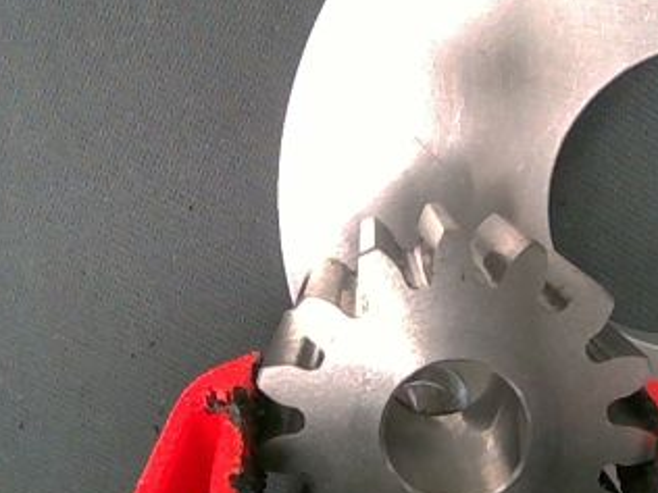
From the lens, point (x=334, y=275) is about 9.6 centimeters away.
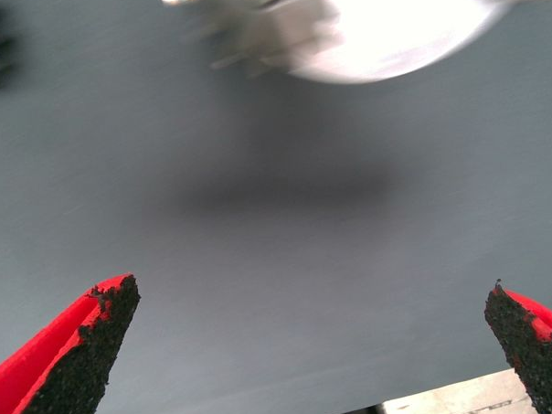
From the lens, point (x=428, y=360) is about 26.7 centimeters away.
